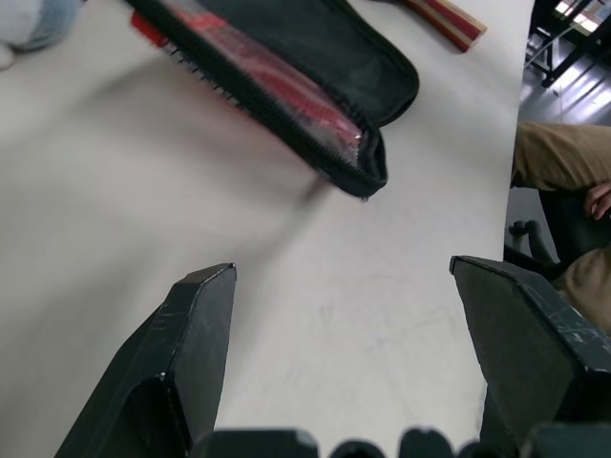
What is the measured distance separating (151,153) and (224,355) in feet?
0.41

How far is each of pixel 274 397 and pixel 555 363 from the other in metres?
0.11

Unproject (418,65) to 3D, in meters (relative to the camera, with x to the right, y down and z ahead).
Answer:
(0.093, -0.140, 0.315)

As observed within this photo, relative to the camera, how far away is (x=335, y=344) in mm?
169

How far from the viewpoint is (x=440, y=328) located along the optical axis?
0.19m

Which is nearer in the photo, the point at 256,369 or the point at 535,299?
the point at 535,299

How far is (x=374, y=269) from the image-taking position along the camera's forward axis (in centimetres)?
19.7

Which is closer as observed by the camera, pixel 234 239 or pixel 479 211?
pixel 234 239

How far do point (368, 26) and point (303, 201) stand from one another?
19.5cm

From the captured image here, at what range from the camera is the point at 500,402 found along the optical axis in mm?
79

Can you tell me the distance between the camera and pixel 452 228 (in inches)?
9.24

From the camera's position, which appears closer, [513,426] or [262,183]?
[513,426]

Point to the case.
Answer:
(315,67)

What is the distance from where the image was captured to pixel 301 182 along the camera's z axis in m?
0.21

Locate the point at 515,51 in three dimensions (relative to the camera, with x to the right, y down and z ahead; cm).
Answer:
(22.2, -19.4, 40.1)

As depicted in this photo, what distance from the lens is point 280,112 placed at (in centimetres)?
13.9

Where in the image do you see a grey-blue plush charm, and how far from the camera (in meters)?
(37,20), 0.174 meters

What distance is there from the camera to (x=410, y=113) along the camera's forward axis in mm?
277

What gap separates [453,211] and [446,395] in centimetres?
11.6
